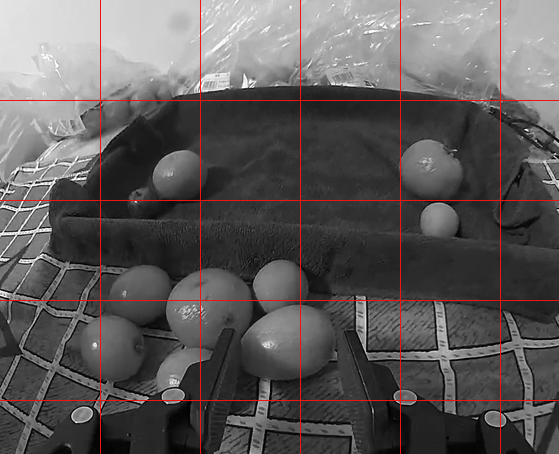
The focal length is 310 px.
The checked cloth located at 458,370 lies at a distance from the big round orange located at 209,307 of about 12.0 centimetres.
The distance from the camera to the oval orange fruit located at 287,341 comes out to 11.6 centimetres.
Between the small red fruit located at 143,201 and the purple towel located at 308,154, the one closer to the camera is the small red fruit.
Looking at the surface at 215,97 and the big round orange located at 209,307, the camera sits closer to the big round orange located at 209,307.
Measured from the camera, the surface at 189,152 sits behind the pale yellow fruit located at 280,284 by 8.0 centimetres.
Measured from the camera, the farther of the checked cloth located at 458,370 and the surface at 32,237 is the surface at 32,237.
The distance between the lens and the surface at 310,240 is 14.3 centimetres.
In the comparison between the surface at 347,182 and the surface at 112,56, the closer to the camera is the surface at 347,182.
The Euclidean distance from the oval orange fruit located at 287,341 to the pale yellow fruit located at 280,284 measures 3.0 centimetres.
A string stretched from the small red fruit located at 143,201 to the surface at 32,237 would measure 14.7 centimetres.
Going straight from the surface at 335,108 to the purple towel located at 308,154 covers 7.2 centimetres.
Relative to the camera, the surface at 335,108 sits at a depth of 28.6 centimetres.
